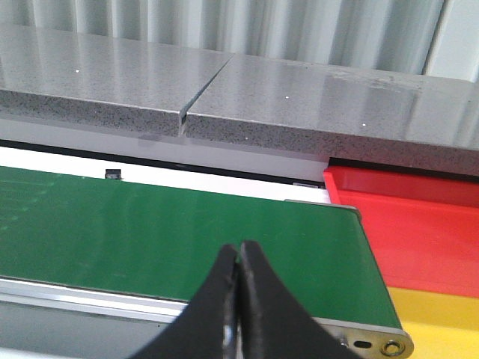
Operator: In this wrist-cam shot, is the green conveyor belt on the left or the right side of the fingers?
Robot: Left.
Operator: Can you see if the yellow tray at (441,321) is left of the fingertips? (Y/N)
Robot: N.
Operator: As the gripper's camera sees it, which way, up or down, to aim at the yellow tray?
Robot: Down.
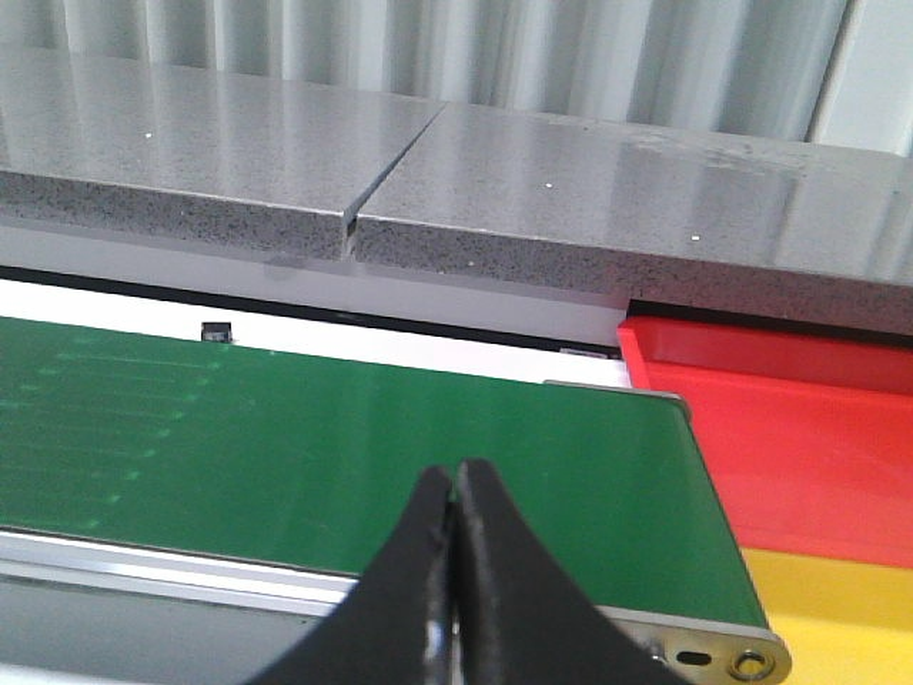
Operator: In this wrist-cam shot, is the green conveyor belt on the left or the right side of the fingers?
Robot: Left.
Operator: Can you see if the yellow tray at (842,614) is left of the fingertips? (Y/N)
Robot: N.
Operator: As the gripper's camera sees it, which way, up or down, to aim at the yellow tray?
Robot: Down.
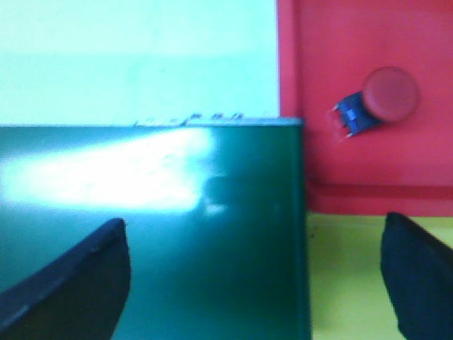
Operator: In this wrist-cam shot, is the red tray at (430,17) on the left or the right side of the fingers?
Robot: Right.
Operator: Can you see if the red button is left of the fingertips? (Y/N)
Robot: N.
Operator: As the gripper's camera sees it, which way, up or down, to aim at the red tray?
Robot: Up.
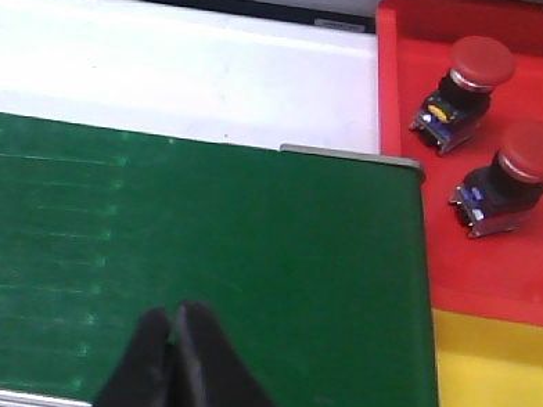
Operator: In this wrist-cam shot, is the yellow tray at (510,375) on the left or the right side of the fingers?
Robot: Right.
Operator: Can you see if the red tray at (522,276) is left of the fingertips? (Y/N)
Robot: N.
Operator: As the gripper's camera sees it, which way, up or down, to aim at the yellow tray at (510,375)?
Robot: Down.
